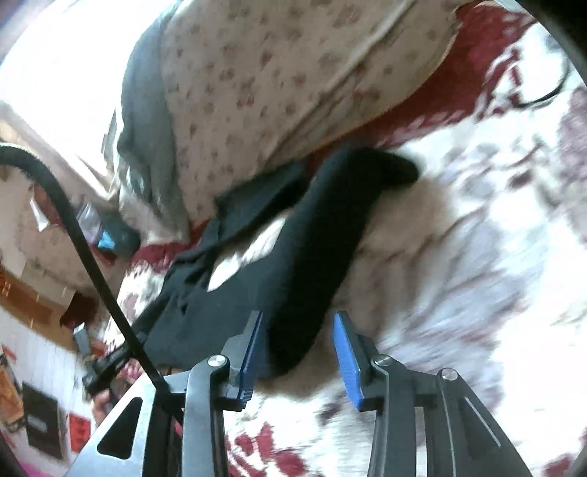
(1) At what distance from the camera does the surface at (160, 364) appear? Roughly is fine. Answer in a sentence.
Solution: The depth is 268 mm.
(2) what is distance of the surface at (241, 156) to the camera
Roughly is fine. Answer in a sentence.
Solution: That's 421 mm.
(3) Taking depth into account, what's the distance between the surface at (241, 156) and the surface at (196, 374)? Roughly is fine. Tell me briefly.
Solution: Estimated: 442 mm.
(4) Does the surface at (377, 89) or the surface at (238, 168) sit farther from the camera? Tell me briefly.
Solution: Looks like the surface at (238, 168).
